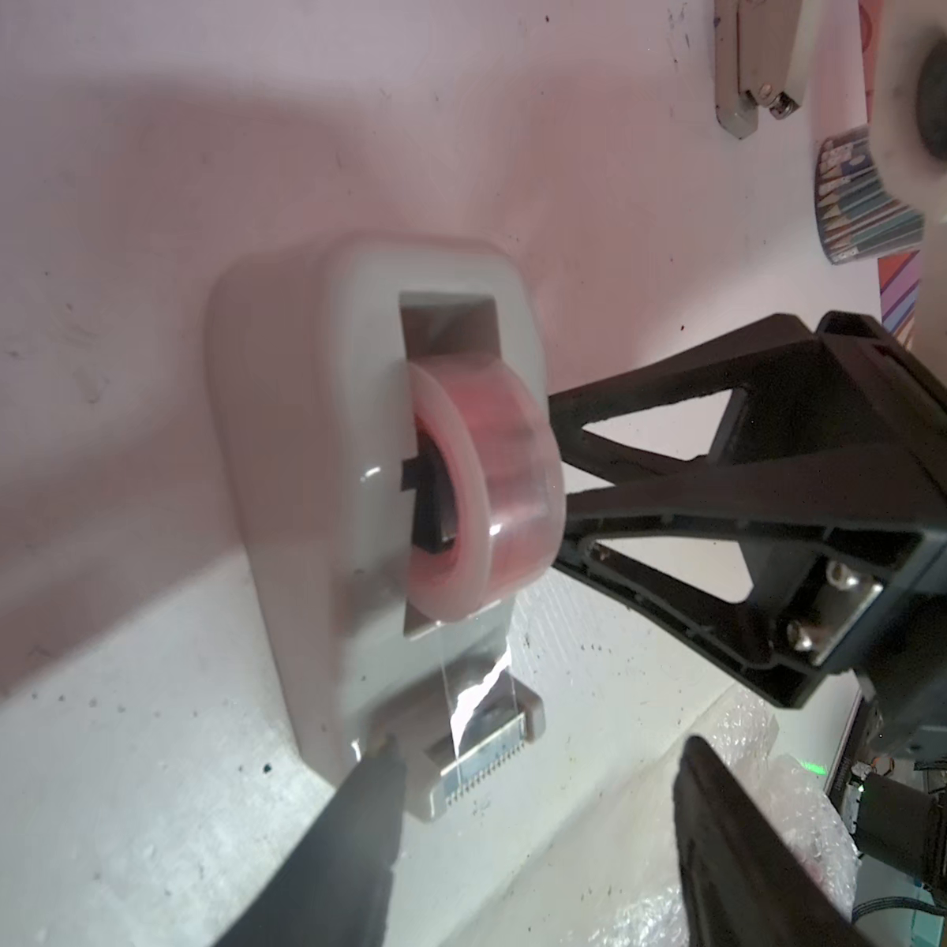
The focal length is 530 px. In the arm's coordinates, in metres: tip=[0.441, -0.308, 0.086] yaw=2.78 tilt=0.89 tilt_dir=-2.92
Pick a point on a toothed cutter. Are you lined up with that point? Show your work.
Toothed cutter: pixel (480, 765)
Spot straight below the gripper: (420, 701)
Gap right in the image: about 0.010 m
Gap up in the image: about -0.015 m
Image right, in the arm's axes = (cos(yaw), sin(yaw)) = (cos(2.78), sin(2.78)) = (-0.935, 0.354)
Image up, in the arm's axes = (-sin(yaw), cos(yaw)) = (-0.354, -0.935)
Move = gap right * image right + gap up * image up = 0.010 * (-0.935, 0.354) + (-0.015) * (-0.354, -0.935) = (-0.004, 0.018) m
Goal = tip + move = (0.441, -0.308) + (-0.004, 0.018) = (0.437, -0.290) m
Distance to move = sqrt((-0.004)^2 + 0.018^2) = 0.018 m
Lined up (within 0.02 m)? 0.018 < 0.02, so yes
